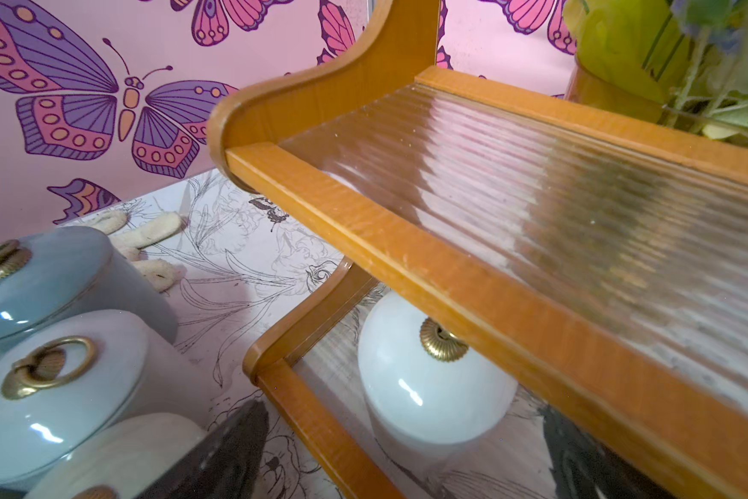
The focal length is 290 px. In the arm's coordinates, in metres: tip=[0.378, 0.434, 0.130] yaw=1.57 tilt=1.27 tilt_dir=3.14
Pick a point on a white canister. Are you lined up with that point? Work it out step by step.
White canister: pixel (437, 393)
Spot straight below the gripper: (402, 490)
Error right in the image ≈ 0.014 m
Error up in the image ≈ 0.016 m
Image right, in the arm's axes = (cos(yaw), sin(yaw)) = (cos(1.57), sin(1.57)) = (0.001, 1.000)
Image up, in the arm's axes = (-sin(yaw), cos(yaw)) = (-1.000, 0.001)
Move = error right × image right + error up × image up = 0.014 × (0.001, 1.000) + 0.016 × (-1.000, 0.001) = (-0.016, 0.014) m
New position = tip + move = (0.378, 0.434) + (-0.016, 0.014) = (0.362, 0.448) m
Length of the move = √((-0.016)² + 0.014²) = 0.021 m
Lined up (within 0.02 m)? 0.021 ≥ 0.02, so no
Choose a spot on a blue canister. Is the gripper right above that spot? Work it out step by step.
Blue canister: pixel (66, 275)
Spot straight below the gripper: (402, 490)
Error right in the image ≈ -0.196 m
Error up in the image ≈ 0.075 m
Image right, in the arm's axes = (cos(yaw), sin(yaw)) = (cos(1.57), sin(1.57)) = (0.001, 1.000)
Image up, in the arm's axes = (-sin(yaw), cos(yaw)) = (-1.000, 0.001)
Move = error right × image right + error up × image up = -0.196 × (0.001, 1.000) + 0.075 × (-1.000, 0.001) = (-0.075, -0.196) m
New position = tip + move = (0.378, 0.434) + (-0.075, -0.196) = (0.303, 0.238) m
Length of the move = √((-0.075)² + (-0.196)²) = 0.210 m
Lined up (within 0.02 m)? 0.210 ≥ 0.02, so no
